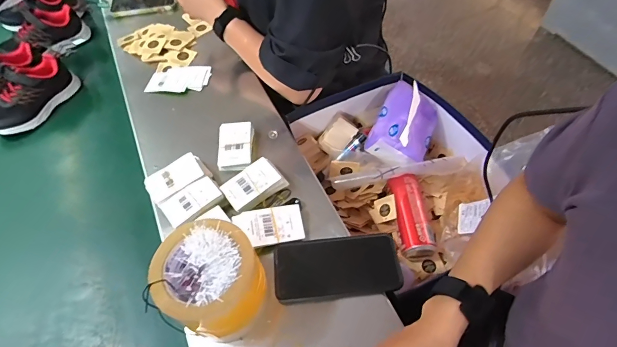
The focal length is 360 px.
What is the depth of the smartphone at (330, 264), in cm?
46.1
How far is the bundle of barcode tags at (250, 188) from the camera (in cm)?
52.6
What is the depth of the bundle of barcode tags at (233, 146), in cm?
57.8
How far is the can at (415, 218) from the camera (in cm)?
61.4
